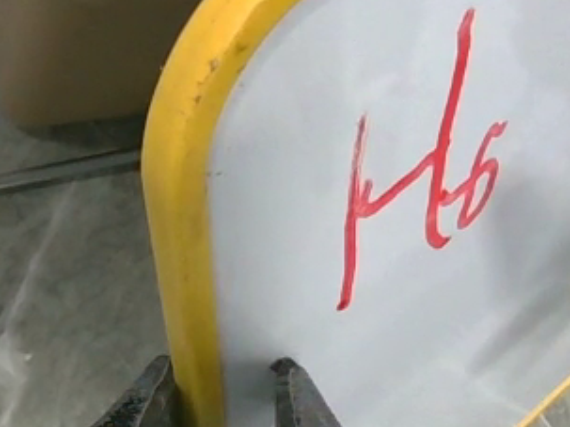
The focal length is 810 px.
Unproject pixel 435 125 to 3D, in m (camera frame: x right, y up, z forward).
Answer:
(0.024, 0.014, 0.130)

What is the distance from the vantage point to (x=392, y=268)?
149 millimetres

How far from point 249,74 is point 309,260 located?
4.1 cm

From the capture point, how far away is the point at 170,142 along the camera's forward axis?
9.4 cm

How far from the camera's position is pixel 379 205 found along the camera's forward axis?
132 millimetres

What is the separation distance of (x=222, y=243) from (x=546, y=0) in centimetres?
6.6

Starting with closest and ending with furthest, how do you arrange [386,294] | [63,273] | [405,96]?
[405,96]
[386,294]
[63,273]

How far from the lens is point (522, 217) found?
0.18m

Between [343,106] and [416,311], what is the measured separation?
71mm

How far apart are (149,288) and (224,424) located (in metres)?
0.22

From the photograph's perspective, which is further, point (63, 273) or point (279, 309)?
point (63, 273)

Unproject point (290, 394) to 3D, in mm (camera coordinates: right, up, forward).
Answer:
(1, -27, 118)

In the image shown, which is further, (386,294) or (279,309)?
(386,294)

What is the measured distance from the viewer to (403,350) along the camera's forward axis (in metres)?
0.18

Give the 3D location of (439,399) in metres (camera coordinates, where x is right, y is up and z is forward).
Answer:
(0.042, -0.051, 0.220)

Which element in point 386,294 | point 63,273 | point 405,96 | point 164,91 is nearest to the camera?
point 164,91

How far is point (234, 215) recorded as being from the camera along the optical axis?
0.354 feet

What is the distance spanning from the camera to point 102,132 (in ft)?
1.08

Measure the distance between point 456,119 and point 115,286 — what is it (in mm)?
212

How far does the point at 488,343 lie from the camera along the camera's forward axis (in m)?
0.22

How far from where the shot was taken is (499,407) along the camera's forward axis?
0.918 feet

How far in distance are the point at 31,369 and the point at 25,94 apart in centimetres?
10.0

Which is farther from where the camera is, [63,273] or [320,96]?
[63,273]
